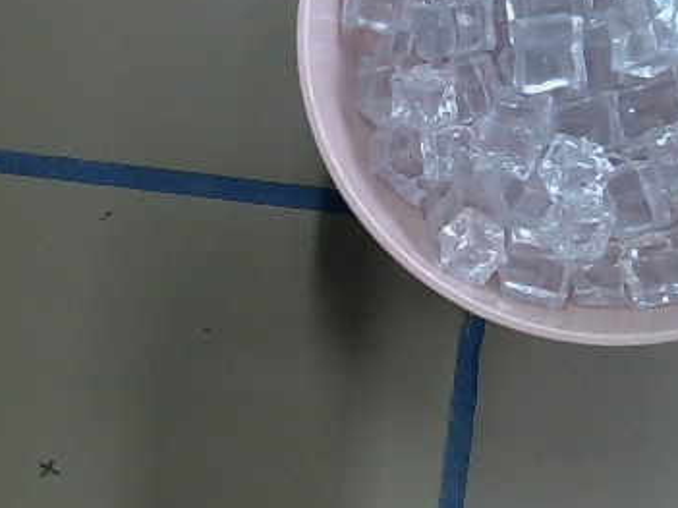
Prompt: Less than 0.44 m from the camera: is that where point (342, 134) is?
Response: Yes

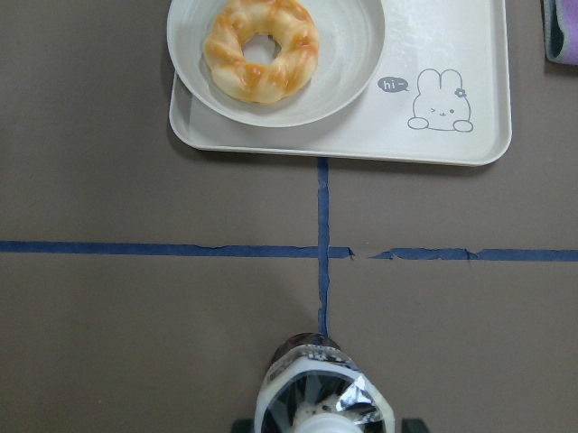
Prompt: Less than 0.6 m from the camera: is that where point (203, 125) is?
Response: Yes

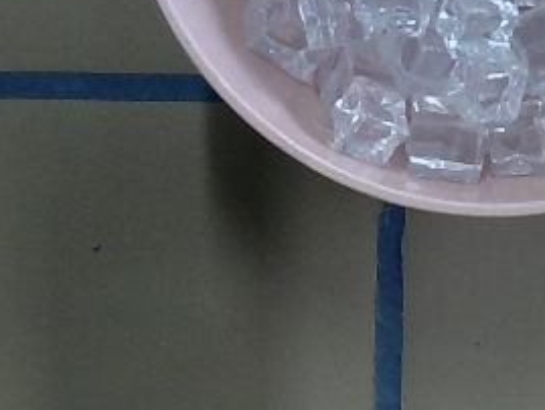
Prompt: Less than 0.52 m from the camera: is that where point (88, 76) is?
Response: Yes

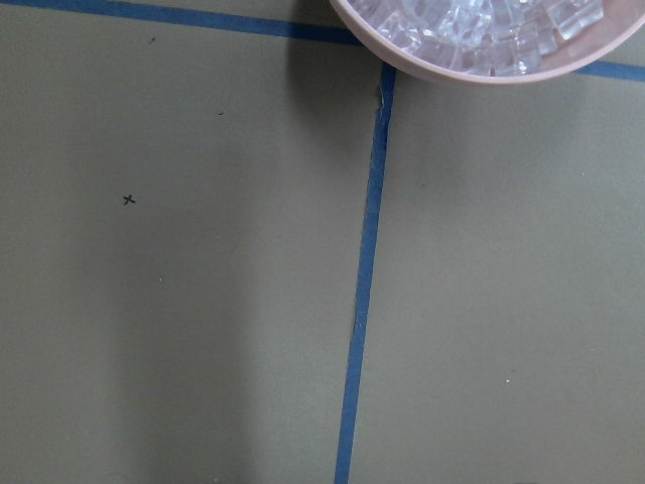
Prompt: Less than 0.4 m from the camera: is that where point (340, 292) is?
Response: Yes

